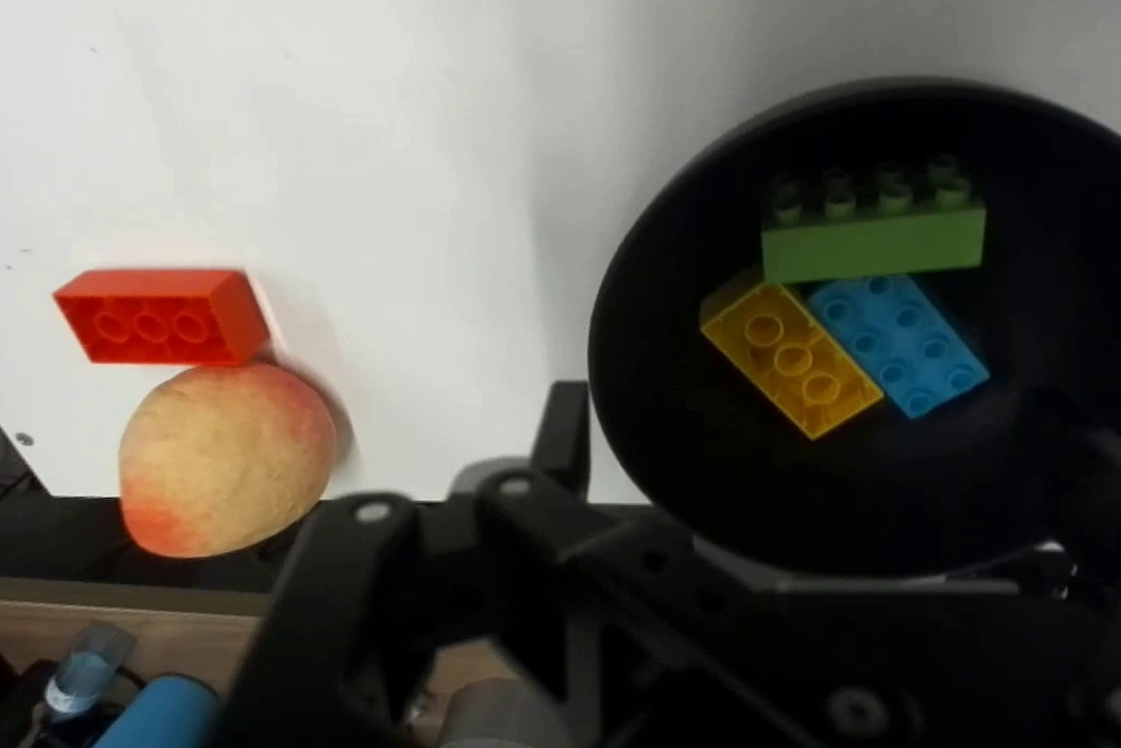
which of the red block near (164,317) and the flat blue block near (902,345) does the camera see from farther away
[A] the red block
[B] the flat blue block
A

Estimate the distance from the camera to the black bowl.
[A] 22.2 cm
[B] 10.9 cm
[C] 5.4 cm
A

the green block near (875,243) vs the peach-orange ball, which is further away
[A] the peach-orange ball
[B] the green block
A

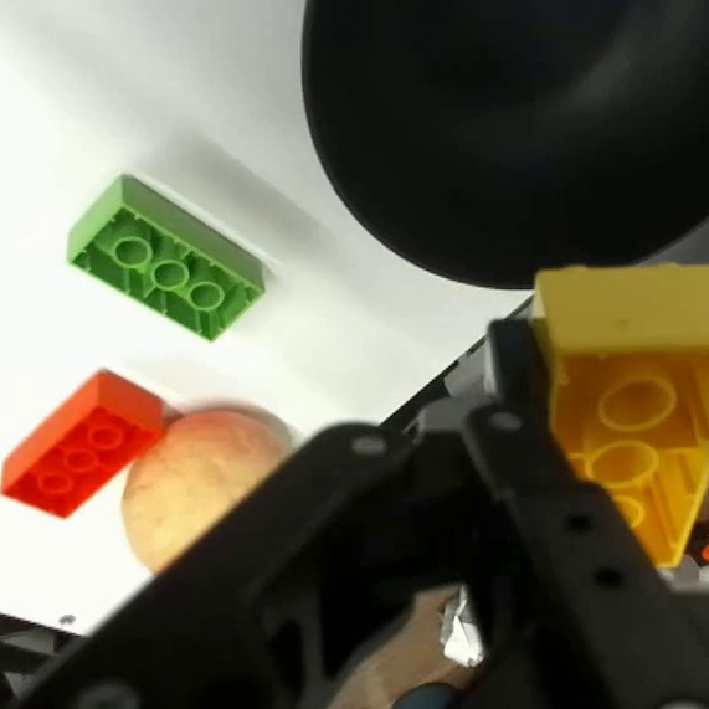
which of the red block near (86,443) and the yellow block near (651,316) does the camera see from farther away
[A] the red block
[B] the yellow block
A

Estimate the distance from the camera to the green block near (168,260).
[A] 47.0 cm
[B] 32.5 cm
B

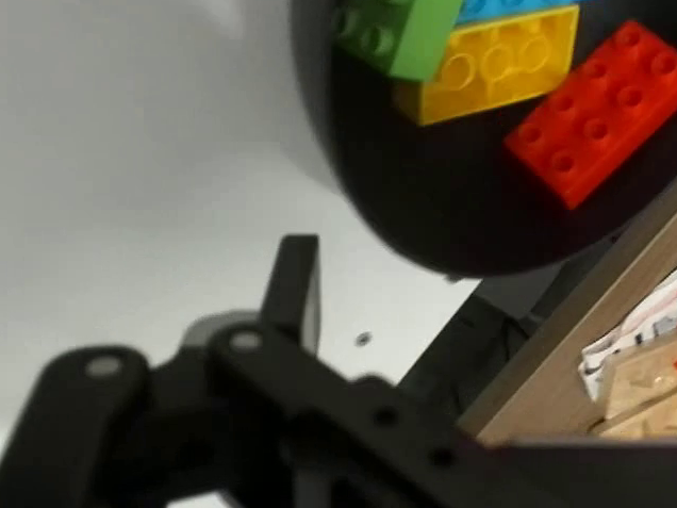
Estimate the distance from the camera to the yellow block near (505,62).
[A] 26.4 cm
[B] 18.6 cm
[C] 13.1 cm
A

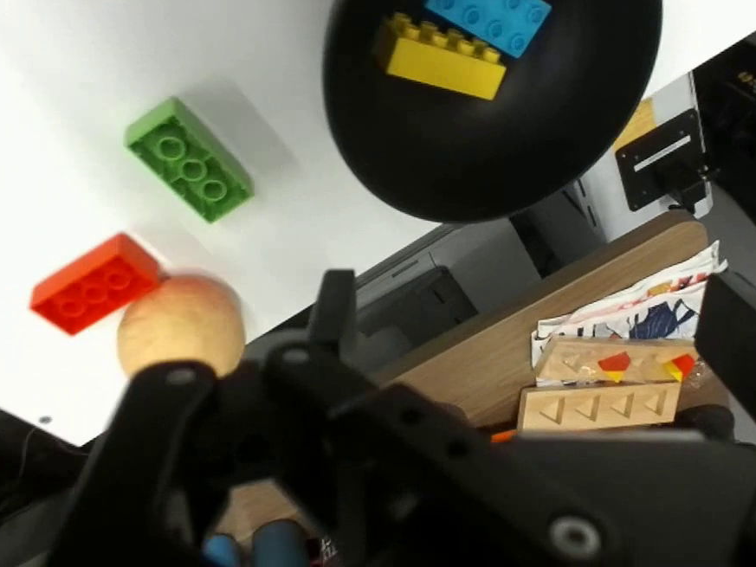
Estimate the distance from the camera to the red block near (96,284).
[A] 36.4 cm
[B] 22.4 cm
A

